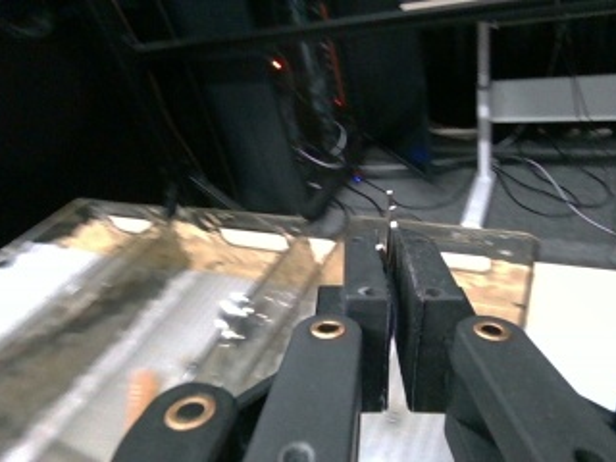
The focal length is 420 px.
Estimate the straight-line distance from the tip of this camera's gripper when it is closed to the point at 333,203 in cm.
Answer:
167.9

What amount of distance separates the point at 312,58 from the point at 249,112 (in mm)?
473

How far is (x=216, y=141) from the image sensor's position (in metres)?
1.511

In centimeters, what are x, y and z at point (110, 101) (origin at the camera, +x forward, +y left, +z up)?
(127.4, 57.5, 38.2)

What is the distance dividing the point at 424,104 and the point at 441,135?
2.228ft

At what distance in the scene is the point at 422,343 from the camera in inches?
2.98

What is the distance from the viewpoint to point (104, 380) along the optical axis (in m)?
0.395

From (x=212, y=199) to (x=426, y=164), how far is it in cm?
82.0

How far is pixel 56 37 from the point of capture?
1.116 meters

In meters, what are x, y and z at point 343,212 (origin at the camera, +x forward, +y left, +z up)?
(1.718, -0.150, 0.075)

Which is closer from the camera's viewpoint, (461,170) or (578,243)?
(578,243)

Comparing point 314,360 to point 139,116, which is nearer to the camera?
point 314,360

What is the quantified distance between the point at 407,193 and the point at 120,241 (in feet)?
4.340

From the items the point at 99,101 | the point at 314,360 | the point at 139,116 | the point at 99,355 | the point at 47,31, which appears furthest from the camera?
the point at 139,116

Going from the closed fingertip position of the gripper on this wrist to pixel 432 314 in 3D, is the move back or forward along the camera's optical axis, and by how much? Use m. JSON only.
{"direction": "back", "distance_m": 0.037}

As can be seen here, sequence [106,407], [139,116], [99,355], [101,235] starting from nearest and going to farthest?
[106,407], [99,355], [101,235], [139,116]

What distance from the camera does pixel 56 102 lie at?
112.6 centimetres

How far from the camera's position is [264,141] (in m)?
1.469

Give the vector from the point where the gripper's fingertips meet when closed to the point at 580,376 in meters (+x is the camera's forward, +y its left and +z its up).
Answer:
(0.165, -0.173, -0.095)

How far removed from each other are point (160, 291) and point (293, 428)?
0.424 meters

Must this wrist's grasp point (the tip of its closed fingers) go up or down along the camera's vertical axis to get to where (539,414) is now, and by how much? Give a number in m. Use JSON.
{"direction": "down", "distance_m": 0.016}

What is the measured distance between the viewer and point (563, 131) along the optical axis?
69.74 inches

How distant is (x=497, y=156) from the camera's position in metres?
1.757

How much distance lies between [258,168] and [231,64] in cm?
37.4

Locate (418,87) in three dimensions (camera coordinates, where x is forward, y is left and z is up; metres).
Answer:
(1.353, -0.367, 0.474)

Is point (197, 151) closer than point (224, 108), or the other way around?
point (224, 108)

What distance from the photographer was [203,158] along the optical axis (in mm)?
1576
